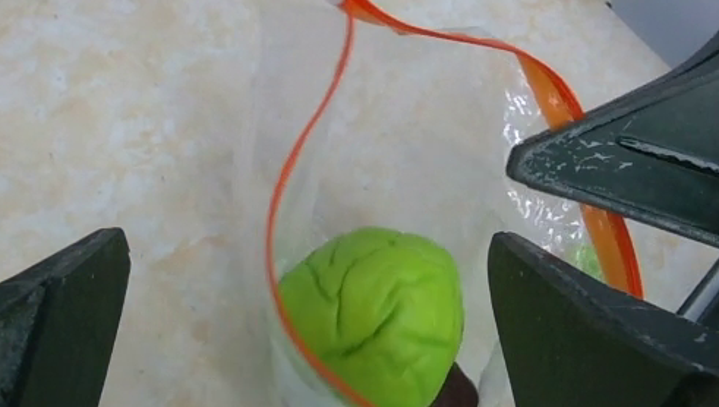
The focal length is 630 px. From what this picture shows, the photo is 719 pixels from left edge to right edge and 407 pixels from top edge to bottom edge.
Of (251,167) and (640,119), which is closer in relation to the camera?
(640,119)

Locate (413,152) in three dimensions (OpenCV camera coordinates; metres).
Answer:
(0.041, -0.040, 0.497)

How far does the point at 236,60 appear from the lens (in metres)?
0.47

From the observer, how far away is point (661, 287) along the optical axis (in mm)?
524

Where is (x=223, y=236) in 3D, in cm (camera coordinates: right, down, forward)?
(-9.1, 2.2, 41.7)

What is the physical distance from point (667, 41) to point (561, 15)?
150 mm

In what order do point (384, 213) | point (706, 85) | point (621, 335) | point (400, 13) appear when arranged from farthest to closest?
point (400, 13) → point (384, 213) → point (706, 85) → point (621, 335)

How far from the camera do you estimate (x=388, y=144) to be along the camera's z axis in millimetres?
491

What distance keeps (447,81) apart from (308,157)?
0.499ft

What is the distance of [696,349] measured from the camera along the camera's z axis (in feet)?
0.28

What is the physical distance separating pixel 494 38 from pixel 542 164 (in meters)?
0.38

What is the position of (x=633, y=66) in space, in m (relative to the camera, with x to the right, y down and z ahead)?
(0.261, -0.132, 0.623)

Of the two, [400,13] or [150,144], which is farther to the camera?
[400,13]

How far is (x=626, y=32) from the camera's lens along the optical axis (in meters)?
0.64

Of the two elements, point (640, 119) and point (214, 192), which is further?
point (214, 192)

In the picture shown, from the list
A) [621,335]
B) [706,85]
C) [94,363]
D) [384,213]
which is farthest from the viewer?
[384,213]

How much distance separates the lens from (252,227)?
427 millimetres

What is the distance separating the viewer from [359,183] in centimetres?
46.9

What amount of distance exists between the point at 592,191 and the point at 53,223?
315 millimetres

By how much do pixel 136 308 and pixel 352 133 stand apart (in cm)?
20.4

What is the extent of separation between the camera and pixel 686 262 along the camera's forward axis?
544mm

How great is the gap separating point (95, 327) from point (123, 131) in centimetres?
32.4

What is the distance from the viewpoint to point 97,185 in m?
0.40
